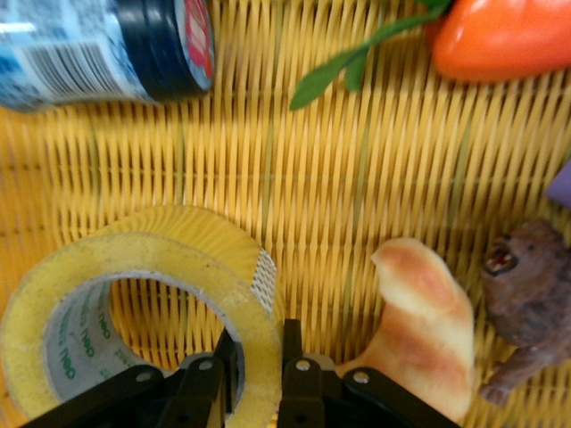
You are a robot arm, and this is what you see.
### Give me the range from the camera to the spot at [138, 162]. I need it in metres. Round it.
0.17 metres

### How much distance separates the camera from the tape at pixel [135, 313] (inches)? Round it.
8 inches

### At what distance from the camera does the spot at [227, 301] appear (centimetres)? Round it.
12 centimetres

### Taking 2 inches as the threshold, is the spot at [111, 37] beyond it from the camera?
yes

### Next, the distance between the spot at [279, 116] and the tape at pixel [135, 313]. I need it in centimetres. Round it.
13 centimetres

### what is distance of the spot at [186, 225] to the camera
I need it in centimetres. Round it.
14 centimetres

